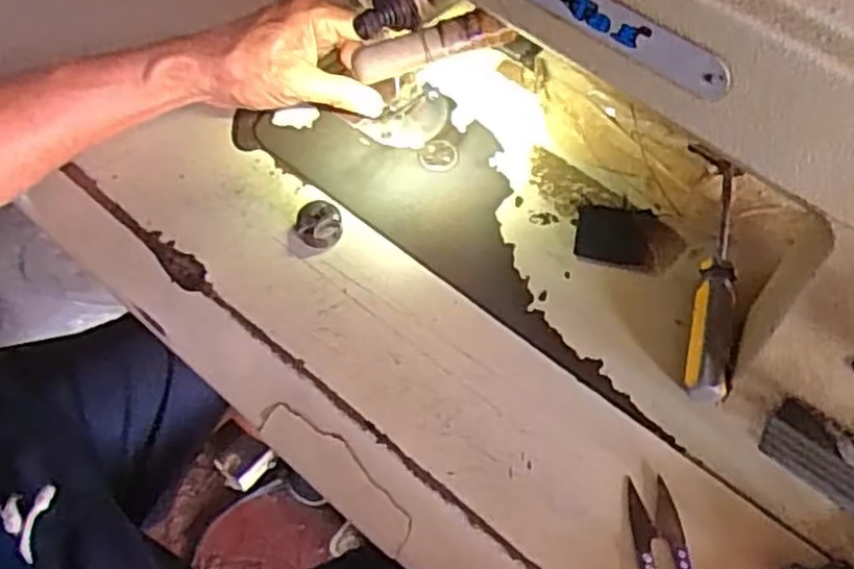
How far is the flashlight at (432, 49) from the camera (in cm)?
41.2
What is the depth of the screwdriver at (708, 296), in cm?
44.8
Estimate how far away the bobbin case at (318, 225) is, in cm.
46.4
